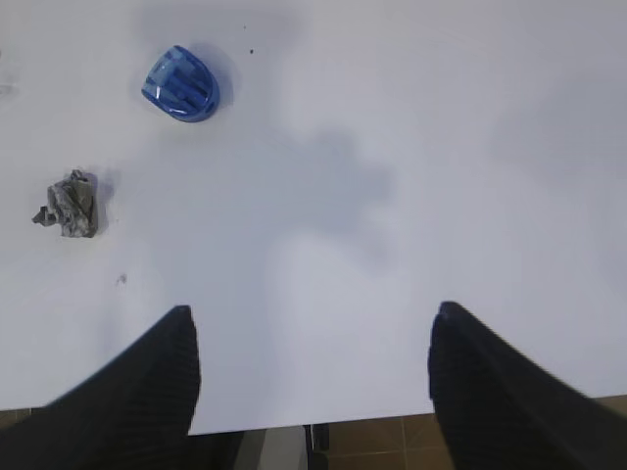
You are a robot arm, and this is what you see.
Along the approach axis only, how far from the fingertips to the blue pencil sharpener near (x=181, y=87) (mm)? Use a full sentence. In the gripper's forward direction, the gap from the tips to the blue pencil sharpener near (x=181, y=87) measures 186 millimeters.
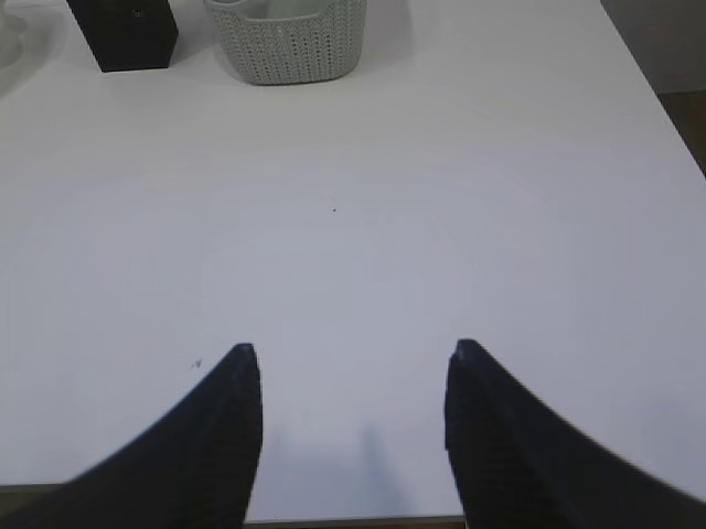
Along the approach axis only, how far from the fingertips to the basket near (x=278, y=41) (mm)? Use a full sentence. In the gripper's forward direction, the gap from the tips to the basket near (x=278, y=41) measures 427 millimeters.
